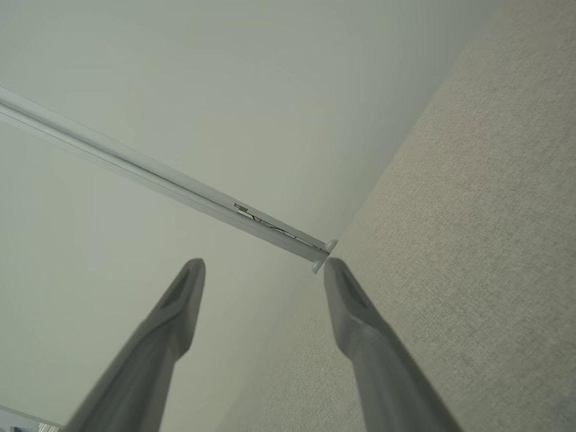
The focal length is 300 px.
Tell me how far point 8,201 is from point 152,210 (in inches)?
14.67

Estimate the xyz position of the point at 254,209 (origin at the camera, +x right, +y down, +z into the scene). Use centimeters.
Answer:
(-8.5, -1.5, 73.7)

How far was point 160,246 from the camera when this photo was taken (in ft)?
2.45

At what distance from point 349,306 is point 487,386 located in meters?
0.14

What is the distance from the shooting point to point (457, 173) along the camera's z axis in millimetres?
279

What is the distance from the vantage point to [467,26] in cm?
64.3

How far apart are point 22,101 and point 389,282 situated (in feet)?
2.70

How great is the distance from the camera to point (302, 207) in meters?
0.74

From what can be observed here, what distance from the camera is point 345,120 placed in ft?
2.25

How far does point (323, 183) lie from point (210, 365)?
0.66 m

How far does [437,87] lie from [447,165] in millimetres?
460

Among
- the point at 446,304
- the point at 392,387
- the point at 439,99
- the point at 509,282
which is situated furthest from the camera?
the point at 439,99

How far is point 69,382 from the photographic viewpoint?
33.92 inches

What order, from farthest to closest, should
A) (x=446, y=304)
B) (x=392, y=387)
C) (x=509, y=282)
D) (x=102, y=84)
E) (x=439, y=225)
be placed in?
(x=102, y=84), (x=439, y=225), (x=446, y=304), (x=509, y=282), (x=392, y=387)

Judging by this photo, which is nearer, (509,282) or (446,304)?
(509,282)

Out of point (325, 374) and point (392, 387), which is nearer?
point (392, 387)

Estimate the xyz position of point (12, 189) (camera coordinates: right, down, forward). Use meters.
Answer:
(-0.691, -0.070, 0.671)

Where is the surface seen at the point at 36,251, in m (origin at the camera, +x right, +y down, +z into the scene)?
(-0.680, 0.093, 0.724)

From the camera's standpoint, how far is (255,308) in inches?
32.54

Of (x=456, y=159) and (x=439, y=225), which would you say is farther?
(x=456, y=159)

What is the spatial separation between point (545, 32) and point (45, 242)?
1.00 m

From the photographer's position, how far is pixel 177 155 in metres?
0.68

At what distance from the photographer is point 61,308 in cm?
78.0
